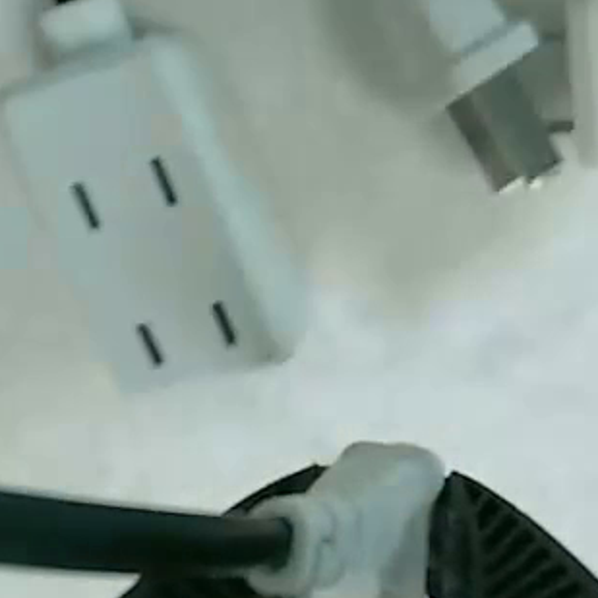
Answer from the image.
Input: Can I get the width of the outlet block, in m? Answer in JSON.
Output: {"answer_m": 0.027}
Input: Find the distance between the outlet block and the camera. Answer in m. Answer in JSON.
Output: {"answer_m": 0.119}
Input: What's the overall length of the outlet block, in m? Answer in JSON.
Output: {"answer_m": 0.057}
Input: Determine the distance from the plug at (370, 533) to the outlet block at (157, 240). Answer in m. Answer in JSON.
Output: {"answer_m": 0.049}
